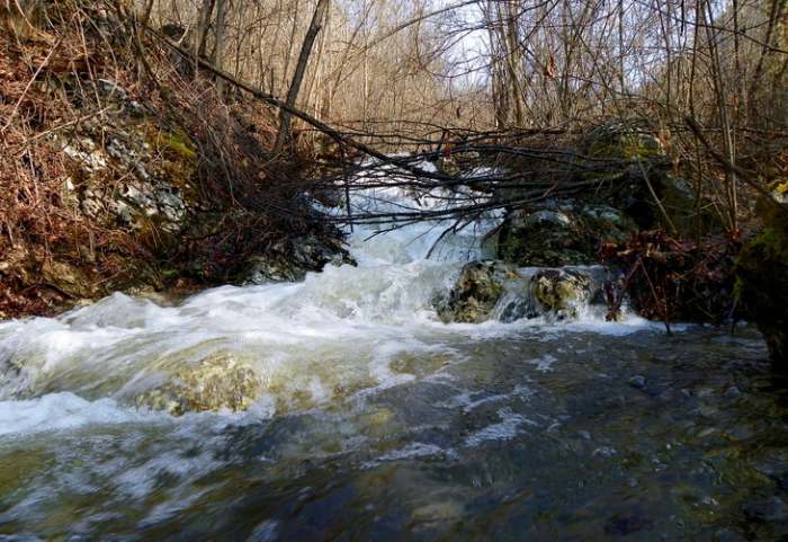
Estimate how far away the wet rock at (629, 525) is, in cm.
174.6
